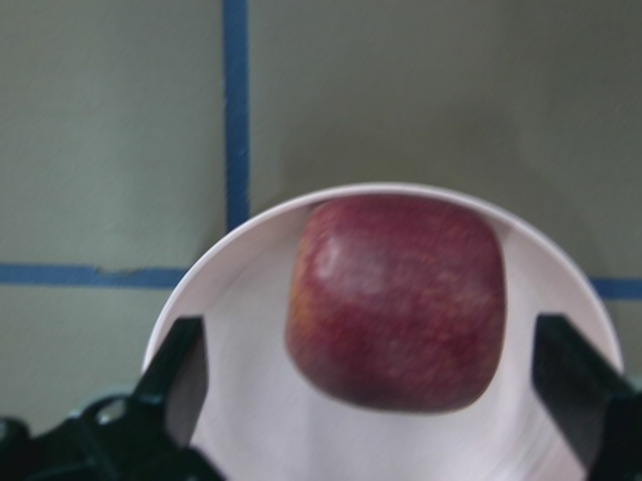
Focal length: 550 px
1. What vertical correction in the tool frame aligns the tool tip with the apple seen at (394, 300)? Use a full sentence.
Seen from the wrist camera, the apple seen at (394, 300) sits off the gripper axis vertically, at 1.0 cm up.
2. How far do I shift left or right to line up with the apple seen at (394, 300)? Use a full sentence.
Measured left/right from the fingertips, the apple seen at (394, 300) sits 0.7 cm right.
